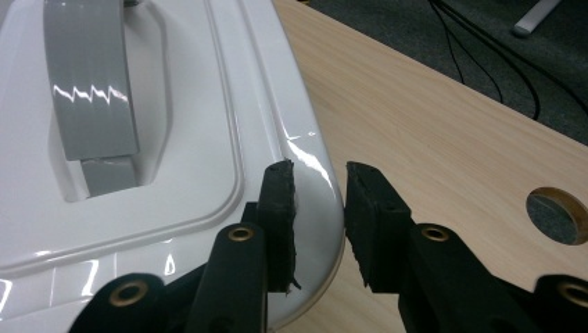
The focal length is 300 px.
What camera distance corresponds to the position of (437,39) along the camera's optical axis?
1313mm

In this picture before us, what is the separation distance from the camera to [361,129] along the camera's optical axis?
0.951 ft

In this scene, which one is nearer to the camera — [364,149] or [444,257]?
[444,257]

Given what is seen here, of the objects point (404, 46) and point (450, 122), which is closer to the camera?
point (450, 122)

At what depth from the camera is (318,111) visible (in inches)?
11.84

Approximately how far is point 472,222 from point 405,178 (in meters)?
0.06

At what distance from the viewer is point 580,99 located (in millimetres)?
1137

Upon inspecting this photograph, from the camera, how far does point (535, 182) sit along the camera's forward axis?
0.26 m

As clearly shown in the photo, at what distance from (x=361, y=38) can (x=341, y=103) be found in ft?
0.35

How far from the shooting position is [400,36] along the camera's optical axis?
1.33m

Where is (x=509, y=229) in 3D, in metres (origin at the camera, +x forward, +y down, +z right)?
(0.241, 0.051, 0.174)

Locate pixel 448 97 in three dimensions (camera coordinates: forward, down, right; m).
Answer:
(0.310, -0.071, 0.160)

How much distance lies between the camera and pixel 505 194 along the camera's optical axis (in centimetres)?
25.6

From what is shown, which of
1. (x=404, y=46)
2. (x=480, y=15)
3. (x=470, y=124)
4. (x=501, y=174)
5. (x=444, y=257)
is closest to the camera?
(x=444, y=257)

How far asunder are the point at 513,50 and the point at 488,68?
0.571 ft

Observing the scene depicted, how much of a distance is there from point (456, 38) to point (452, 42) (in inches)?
1.45

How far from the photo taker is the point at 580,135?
105.9cm

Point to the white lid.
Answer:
(208, 139)
